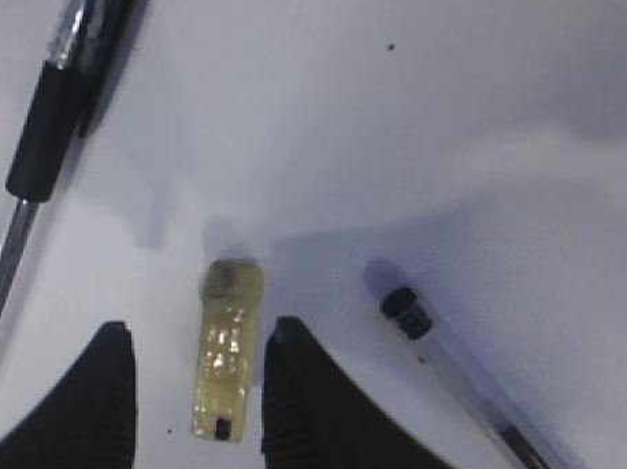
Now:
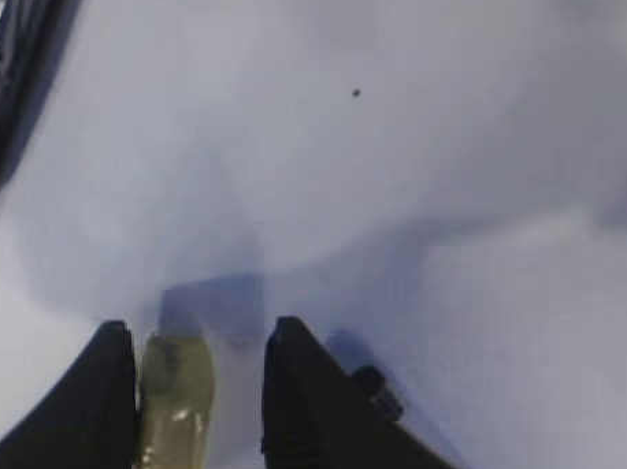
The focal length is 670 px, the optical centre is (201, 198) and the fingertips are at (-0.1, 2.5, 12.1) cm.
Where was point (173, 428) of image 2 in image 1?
[228, 323]
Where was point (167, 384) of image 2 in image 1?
[224, 292]
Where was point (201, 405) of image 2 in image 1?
[253, 306]
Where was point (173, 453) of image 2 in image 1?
[227, 344]
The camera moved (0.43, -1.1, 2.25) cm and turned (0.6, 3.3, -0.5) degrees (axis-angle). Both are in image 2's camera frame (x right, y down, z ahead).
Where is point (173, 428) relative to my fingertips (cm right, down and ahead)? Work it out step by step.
In image 1: (228, 323)
Lens distortion: small
Corrected for the turn = (228, 323) rotated by (-0.6, -3.3, 0.5) degrees = (188, 330)
Disparity in y = 330 − 428 = -98 px
Pixels from centre = 330 − 198 = 132 px
Depth = (focal length × move down − pixels from centre × move ahead) ÷ disparity = (670 × (-1.1) − 132 × 2.25) ÷ (-98) = (-737 − 297) ÷ (-98) = -1034 ÷ (-98) = 10.6 cm
Right of the camera = (x − centre x) × depth ÷ focal length = (173 − 201) × 10.6 ÷ 670 = -0.4 cm
Down from the camera = (y − centre y) × depth ÷ focal length = (428 − 198) × 10.6 ÷ 670 = 3.6 cm
Offset = (right, down, depth) − fingertips = (-0.4, 3.6, 10.6) − (-0.1, 2.5, 12.1) = (-0.3, 1.1, -1.5) cm
Between the fingers? yes
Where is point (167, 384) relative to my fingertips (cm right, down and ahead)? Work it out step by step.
In image 1: (224, 292)
Lens distortion: small
Corrected for the turn = (224, 292) rotated by (-0.6, -3.3, 0.5) degrees = (185, 299)
Disparity in y = 299 − 384 = -85 px
Pixels from centre = 299 − 198 = 101 px
Depth = (focal length × move down − pixels from centre × move ahead) ÷ disparity = (670 × (-1.1) − 101 × 2.25) ÷ (-85) = (-737 − 227.25) ÷ (-85) = -964.25 ÷ (-85) = 11.3 cm
Right of the camera = (x − centre x) × depth ÷ focal length = (167 − 201) × 11.3 ÷ 670 = -0.6 cm
Down from the camera = (y − centre y) × depth ÷ focal length = (384 − 198) × 11.3 ÷ 670 = 3.1 cm
Offset = (right, down, depth) − fingertips = (-0.6, 3.1, 11.3) − (-0.1, 2.5, 12.1) = (-0.5, 0.6, -0.8) cm
Between the fingers? yes
